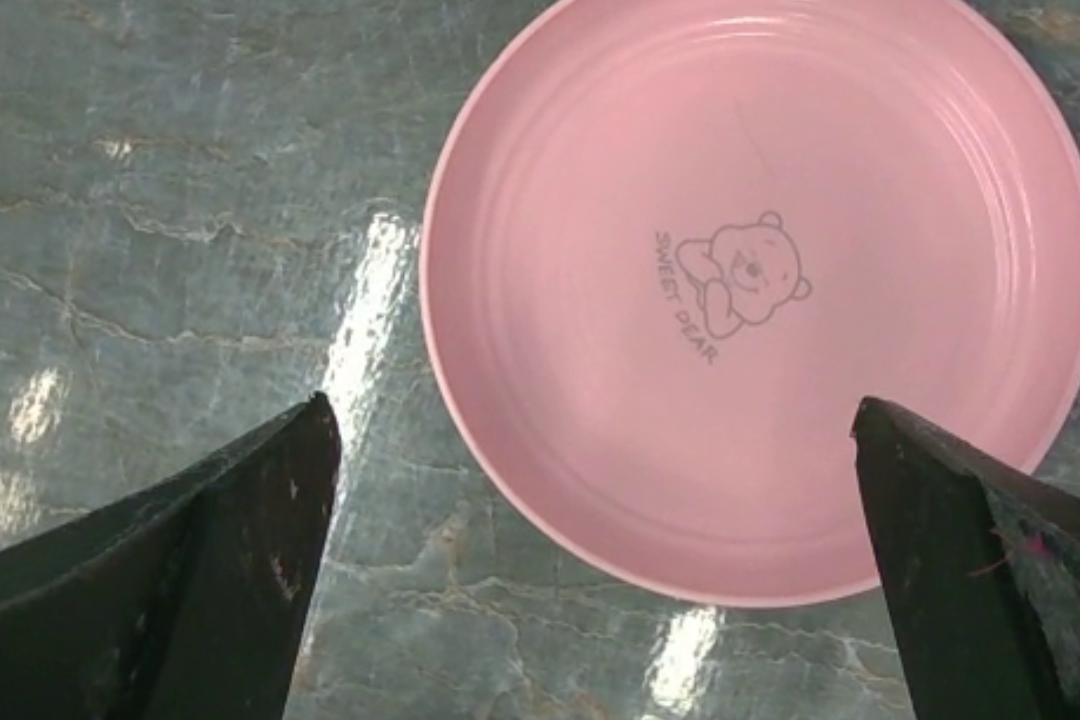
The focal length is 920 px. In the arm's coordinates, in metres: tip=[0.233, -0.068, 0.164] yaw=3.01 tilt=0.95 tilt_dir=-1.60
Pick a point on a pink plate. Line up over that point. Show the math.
Pink plate: pixel (761, 187)
Going straight down, the gripper lands at: (666, 399)
Error right in the image ≈ 0.030 m
Error up in the image ≈ 0.068 m
Image right, in the arm's axes = (cos(yaw), sin(yaw)) = (cos(3.01), sin(3.01)) = (-0.991, 0.131)
Image up, in the arm's axes = (-sin(yaw), cos(yaw)) = (-0.131, -0.991)
Move = error right · image right + error up · image up = 0.030 · (-0.991, 0.131) + 0.068 · (-0.131, -0.991) = (-0.039, -0.063) m
Goal = tip + move = (0.233, -0.068) + (-0.039, -0.063) = (0.194, -0.131) m
Length of the move = √((-0.039)² + (-0.063)²) = 0.074 m
Lined up before the move (within 0.02 m)? 0.074 ≥ 0.02, so no
